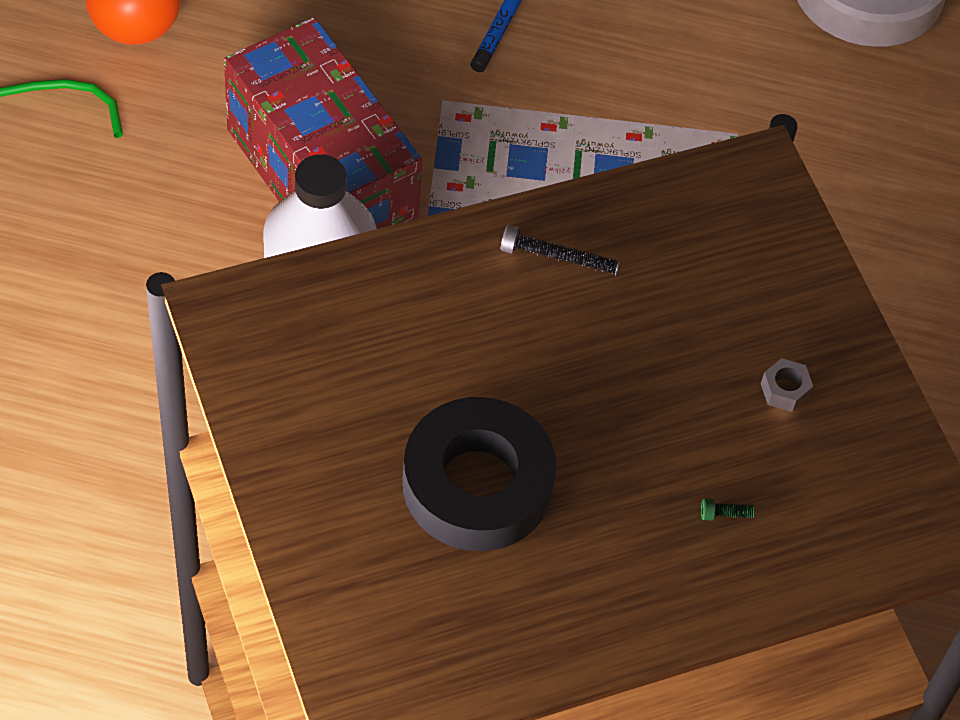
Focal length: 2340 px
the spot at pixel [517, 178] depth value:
1.62 m.
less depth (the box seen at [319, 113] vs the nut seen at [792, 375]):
The nut.
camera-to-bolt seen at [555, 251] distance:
1.06 m.
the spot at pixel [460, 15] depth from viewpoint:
1.69 m.
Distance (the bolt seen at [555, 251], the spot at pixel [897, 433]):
0.17 m.
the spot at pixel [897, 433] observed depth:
1.03 m.
